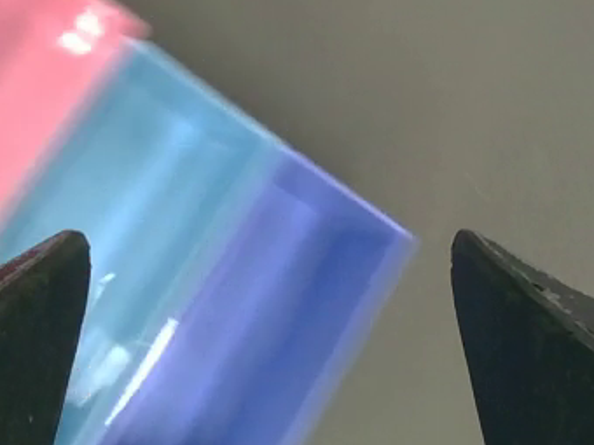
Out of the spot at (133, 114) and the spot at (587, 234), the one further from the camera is the spot at (587, 234).
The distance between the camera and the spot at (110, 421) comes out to 32.2 cm.
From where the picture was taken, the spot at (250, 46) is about 35.1 cm away.
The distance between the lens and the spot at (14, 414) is 10.8 cm.
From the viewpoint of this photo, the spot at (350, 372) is 38.0 cm away.
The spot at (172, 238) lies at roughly 33.7 cm from the camera.
